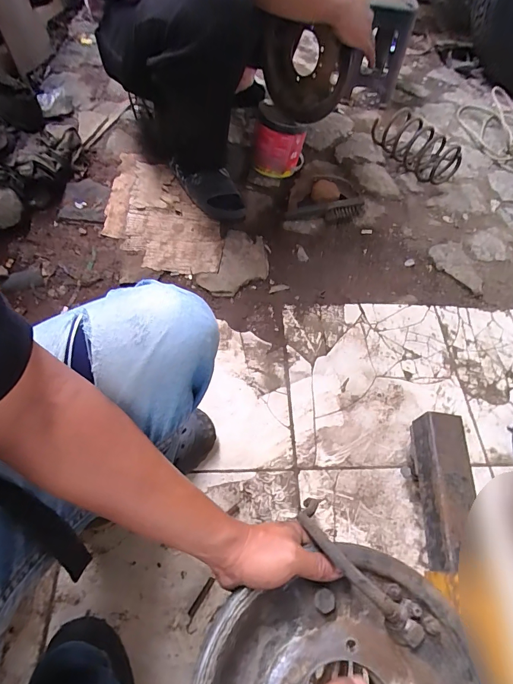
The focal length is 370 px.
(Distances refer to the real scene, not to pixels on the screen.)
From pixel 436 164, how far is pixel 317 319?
751 mm

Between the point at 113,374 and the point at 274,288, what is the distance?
662 millimetres

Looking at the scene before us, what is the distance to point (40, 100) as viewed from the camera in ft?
3.395

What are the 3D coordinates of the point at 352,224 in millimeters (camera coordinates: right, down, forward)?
(276, -339, 1079)

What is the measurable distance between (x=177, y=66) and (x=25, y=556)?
80.6cm

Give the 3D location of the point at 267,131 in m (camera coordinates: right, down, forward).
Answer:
(0.029, -0.562, 1.001)

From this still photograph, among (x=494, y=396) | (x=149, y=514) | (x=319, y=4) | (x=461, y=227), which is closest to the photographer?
(x=149, y=514)

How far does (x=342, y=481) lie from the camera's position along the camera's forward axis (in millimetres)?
721

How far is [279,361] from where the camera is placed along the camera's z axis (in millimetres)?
842

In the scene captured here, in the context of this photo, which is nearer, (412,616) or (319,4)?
(412,616)

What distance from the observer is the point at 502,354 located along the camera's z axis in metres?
0.911

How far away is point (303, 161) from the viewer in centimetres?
118.4

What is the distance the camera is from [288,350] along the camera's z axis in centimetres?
86.2

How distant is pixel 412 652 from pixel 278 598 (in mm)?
128

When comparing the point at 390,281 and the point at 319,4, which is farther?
the point at 390,281

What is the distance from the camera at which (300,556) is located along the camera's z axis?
343mm

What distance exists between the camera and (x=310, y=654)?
344 millimetres

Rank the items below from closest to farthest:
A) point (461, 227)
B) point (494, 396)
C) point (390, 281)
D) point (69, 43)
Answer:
1. point (494, 396)
2. point (390, 281)
3. point (461, 227)
4. point (69, 43)

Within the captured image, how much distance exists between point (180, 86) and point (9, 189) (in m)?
0.447

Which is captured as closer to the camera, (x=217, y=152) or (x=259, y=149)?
(x=217, y=152)

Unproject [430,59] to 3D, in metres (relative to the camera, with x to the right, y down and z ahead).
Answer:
(0.619, -1.006, 1.335)

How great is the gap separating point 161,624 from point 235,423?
342mm

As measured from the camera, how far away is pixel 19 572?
1.080 feet
